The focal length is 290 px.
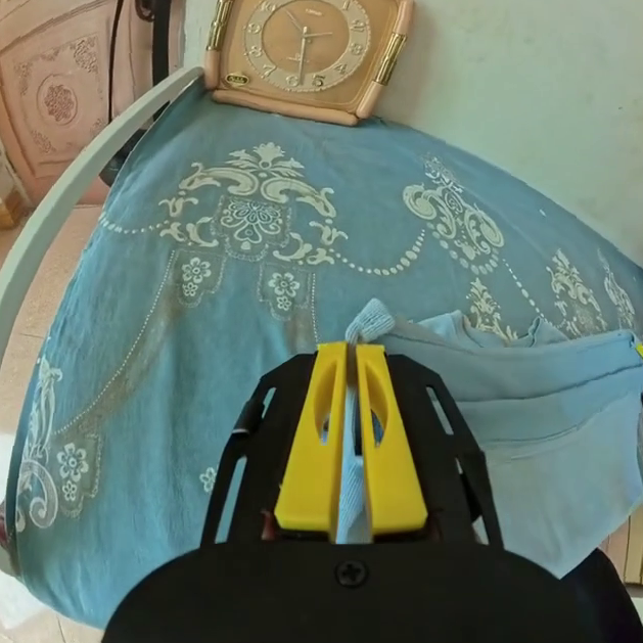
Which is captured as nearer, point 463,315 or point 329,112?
point 463,315

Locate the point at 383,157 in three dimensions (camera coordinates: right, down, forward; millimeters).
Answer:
(132, -374, 588)

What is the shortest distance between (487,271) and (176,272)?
53.9 centimetres

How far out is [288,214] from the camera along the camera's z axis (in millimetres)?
445

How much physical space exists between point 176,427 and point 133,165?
1.492ft

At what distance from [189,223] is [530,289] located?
664 mm

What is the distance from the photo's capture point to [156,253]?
35.5 centimetres

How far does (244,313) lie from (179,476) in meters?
0.201

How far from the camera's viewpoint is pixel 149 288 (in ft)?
1.087

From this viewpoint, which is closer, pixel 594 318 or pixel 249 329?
pixel 249 329

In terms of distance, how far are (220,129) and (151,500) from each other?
64.1 centimetres

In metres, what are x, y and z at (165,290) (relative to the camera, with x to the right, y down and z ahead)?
(-0.197, -0.042, 0.335)

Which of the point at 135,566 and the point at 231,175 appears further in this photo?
the point at 231,175

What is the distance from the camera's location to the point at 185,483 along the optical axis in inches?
9.63

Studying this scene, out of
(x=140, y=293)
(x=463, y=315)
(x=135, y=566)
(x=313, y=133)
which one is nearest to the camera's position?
(x=135, y=566)

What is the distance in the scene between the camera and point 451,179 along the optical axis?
623 millimetres

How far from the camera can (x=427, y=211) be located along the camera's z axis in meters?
0.538

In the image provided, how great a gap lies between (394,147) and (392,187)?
6.79 inches

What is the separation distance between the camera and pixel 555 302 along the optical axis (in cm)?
53.8

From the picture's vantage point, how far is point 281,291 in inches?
14.81

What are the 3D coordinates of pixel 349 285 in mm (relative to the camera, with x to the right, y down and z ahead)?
(39, -51, 407)

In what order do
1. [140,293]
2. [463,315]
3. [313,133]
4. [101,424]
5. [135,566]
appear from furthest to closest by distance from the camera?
[313,133]
[463,315]
[140,293]
[101,424]
[135,566]

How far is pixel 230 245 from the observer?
391 millimetres
